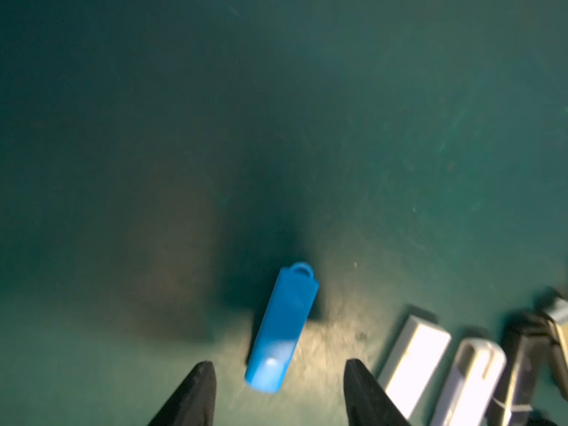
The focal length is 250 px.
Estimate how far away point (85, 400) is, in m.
0.108
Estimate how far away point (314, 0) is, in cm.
8.5
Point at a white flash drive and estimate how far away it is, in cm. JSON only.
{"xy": [418, 350], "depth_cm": 11.2}
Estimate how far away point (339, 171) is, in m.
0.098
